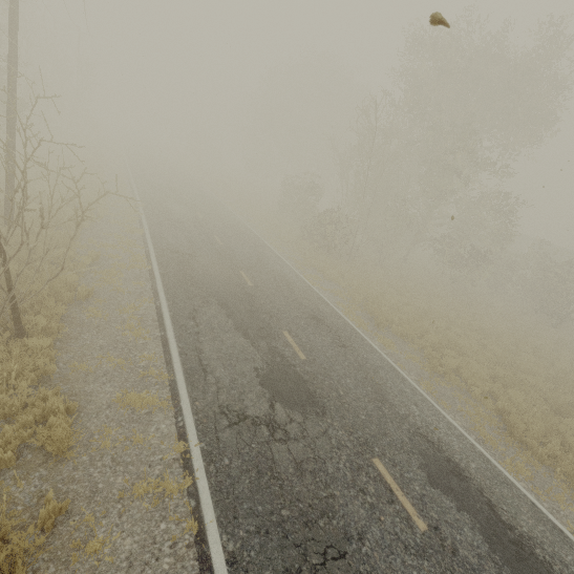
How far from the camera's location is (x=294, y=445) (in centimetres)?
719

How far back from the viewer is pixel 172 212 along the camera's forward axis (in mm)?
21379

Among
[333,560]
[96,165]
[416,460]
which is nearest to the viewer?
[333,560]

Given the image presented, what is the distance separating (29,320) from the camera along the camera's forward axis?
8.44 meters

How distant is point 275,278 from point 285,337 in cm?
523

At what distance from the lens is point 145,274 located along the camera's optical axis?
1288 centimetres

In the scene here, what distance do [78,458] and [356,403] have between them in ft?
20.2

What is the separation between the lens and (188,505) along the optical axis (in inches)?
223

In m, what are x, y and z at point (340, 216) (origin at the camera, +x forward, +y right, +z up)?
(23.47, 3.82, 5.04)

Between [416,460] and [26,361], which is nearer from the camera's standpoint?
[26,361]

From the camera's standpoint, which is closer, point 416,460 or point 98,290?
point 416,460

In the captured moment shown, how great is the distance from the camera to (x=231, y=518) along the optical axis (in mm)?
5606

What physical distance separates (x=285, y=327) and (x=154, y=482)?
6.48 meters

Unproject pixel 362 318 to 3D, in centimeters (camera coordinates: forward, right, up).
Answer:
(1523, 345, -140)

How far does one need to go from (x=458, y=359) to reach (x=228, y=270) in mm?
10443

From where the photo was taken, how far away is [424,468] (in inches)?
299

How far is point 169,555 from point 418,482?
4.93 m

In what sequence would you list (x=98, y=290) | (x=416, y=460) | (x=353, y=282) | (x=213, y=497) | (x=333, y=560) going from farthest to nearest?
(x=353, y=282) → (x=98, y=290) → (x=416, y=460) → (x=213, y=497) → (x=333, y=560)

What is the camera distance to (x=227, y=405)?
7748 mm

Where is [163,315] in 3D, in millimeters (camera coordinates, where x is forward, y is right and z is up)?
(10486, -3768, -836)

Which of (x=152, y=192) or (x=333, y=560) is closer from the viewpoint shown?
(x=333, y=560)
